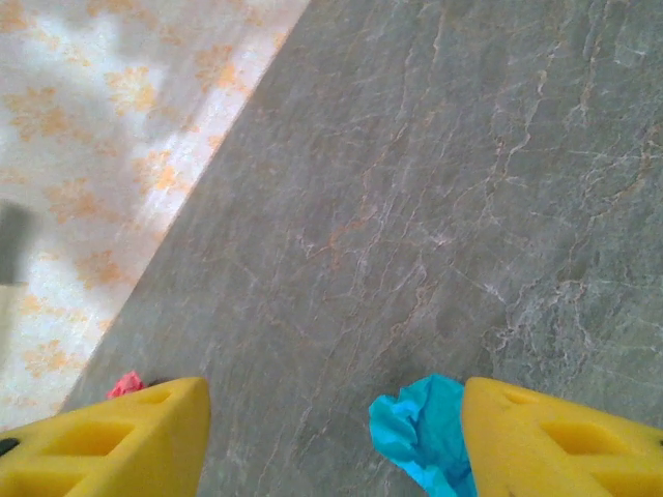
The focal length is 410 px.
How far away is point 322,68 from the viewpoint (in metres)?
0.36

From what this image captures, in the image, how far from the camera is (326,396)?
224 mm

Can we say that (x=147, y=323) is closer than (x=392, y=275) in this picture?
No

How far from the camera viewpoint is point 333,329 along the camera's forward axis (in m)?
0.24

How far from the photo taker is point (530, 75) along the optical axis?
20.8 cm

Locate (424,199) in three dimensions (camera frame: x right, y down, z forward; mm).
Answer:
(50, -26, 227)

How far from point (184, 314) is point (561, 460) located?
35.9 cm

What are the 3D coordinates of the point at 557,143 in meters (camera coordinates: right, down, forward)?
(0.102, -0.047, 0.184)

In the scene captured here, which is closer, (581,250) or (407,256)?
(581,250)

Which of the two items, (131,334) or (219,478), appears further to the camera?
(131,334)

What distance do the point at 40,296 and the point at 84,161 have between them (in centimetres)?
17.8

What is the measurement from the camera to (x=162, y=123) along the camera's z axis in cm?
46.2

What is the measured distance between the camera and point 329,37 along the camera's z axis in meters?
0.38

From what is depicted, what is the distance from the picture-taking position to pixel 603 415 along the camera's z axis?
73mm

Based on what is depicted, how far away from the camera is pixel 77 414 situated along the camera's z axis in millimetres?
76

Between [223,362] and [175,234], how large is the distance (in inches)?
8.28

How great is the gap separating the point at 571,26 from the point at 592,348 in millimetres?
160

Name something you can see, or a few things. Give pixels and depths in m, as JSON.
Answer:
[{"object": "blue scrap", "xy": [420, 429], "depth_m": 0.171}]
